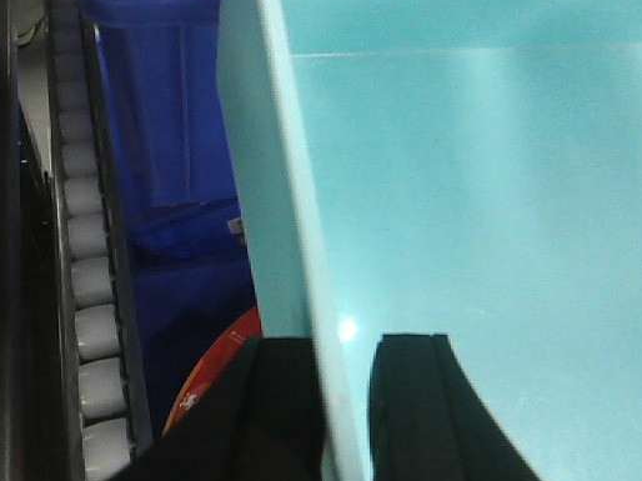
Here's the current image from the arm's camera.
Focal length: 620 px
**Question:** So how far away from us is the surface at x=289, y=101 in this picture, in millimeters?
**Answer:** 129 mm

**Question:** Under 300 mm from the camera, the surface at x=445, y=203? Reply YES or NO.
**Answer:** YES

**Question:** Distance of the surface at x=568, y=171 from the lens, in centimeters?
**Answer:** 24.7 cm

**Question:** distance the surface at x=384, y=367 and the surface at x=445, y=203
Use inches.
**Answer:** 5.6 in

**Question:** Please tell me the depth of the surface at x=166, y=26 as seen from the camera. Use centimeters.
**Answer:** 30.4 cm

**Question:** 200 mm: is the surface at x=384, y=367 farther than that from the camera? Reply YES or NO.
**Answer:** NO

